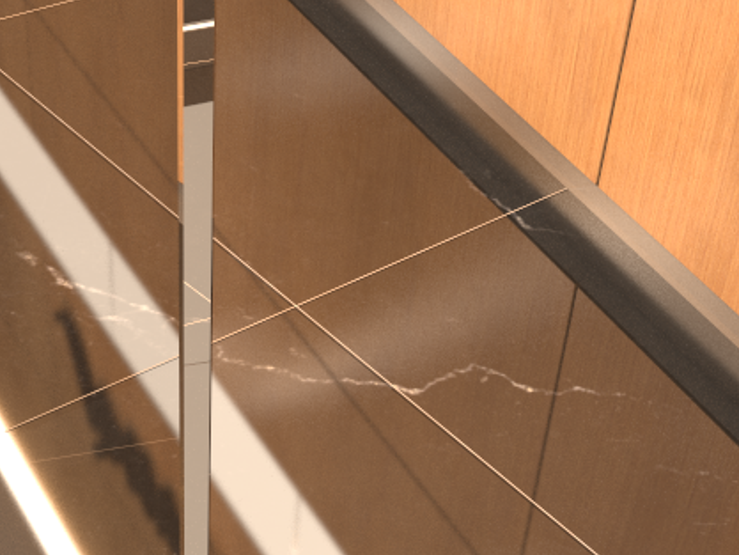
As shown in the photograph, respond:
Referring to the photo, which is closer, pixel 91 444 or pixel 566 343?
pixel 91 444

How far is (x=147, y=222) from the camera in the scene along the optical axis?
881 millimetres

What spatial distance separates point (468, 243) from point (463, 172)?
0.21 meters

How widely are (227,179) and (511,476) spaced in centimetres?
82

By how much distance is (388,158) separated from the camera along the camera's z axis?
2.83 meters

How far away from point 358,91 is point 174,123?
2.21m

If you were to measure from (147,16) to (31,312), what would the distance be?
0.41 meters

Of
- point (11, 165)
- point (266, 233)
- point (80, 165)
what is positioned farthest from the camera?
point (266, 233)

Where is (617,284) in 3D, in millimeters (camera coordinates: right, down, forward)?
(409, 11, 2579)

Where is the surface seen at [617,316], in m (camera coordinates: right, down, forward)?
(0.40, 0.06, 2.51)

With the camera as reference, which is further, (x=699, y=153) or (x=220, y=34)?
(x=220, y=34)

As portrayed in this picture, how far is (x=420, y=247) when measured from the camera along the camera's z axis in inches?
103

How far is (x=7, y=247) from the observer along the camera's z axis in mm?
1166

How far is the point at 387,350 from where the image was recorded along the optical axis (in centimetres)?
240

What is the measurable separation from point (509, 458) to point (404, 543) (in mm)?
233

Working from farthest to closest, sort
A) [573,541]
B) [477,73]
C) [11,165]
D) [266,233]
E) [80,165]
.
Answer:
[477,73] → [266,233] → [573,541] → [11,165] → [80,165]

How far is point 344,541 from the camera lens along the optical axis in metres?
2.07

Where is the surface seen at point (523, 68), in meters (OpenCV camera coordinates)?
(0.27, -0.36, 2.73)

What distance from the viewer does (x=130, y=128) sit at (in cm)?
87

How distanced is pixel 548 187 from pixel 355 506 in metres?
0.89

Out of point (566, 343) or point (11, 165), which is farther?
point (566, 343)

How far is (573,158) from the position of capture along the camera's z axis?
2661 mm

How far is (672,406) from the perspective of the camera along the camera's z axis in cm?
234
